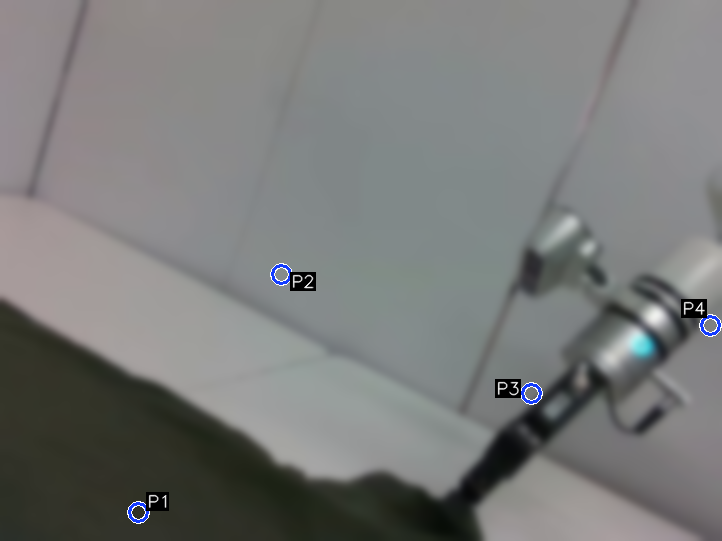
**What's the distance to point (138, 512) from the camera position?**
Around 39.9 cm

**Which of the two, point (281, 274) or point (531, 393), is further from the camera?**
Point (281, 274)

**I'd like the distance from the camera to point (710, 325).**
Around 74.2 cm

